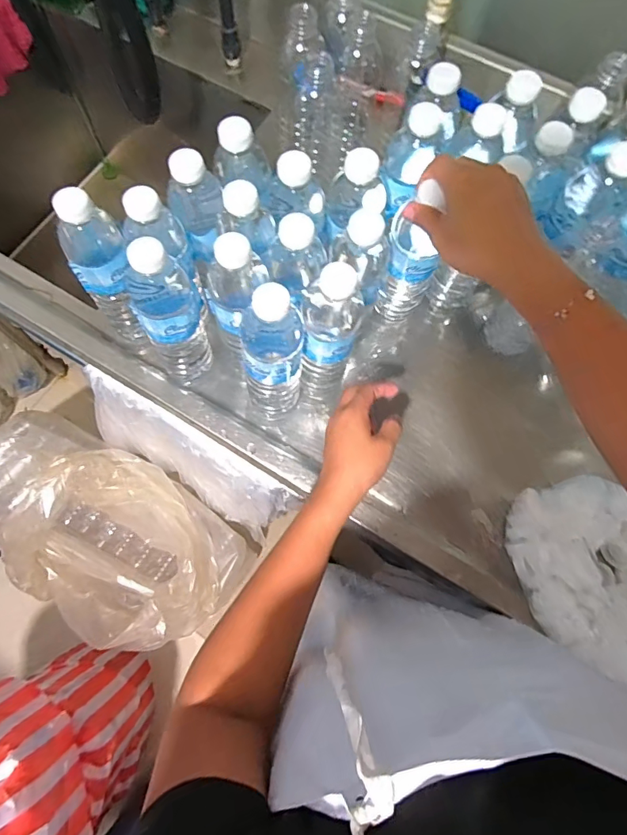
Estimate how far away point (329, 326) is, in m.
0.445
